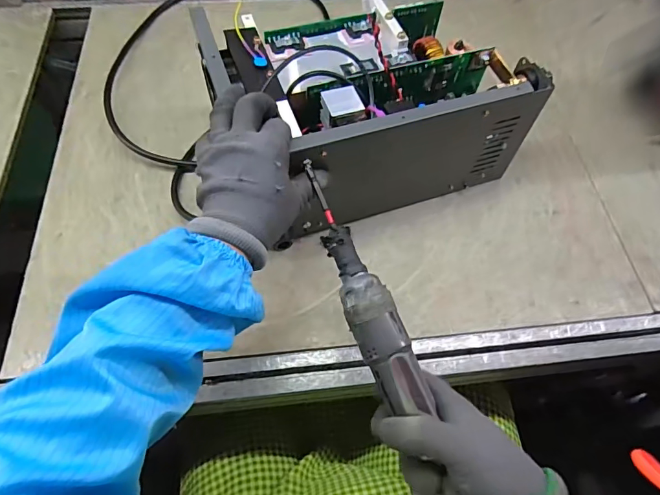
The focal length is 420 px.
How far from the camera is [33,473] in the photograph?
20.9cm

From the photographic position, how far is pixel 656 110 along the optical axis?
58.2 centimetres

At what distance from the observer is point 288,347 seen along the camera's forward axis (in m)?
0.451

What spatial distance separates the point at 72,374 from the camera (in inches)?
9.54

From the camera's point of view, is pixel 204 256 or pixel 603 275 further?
pixel 603 275

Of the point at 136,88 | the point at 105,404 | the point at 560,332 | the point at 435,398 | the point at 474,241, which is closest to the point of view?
the point at 105,404

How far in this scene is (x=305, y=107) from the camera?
1.455 feet

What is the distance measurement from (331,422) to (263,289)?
0.903 feet

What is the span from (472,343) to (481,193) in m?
0.203

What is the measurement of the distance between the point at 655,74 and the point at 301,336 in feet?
1.964

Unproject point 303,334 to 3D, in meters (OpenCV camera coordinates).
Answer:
(-0.029, 0.093, 0.456)

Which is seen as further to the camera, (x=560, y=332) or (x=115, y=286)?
(x=560, y=332)

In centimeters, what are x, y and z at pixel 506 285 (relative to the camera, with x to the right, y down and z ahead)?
(20.4, 4.4, 48.5)

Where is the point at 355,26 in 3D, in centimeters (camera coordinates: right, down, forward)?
(3.0, -25.6, 49.0)

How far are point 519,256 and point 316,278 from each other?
244 mm

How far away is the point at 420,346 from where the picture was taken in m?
0.454

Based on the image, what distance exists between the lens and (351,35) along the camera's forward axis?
0.487 m

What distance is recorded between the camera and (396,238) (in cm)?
51.7

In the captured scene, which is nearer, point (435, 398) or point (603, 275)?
point (435, 398)

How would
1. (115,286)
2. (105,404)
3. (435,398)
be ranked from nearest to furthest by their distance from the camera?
1. (105,404)
2. (115,286)
3. (435,398)

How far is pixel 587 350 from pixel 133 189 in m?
0.562

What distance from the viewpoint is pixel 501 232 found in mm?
520
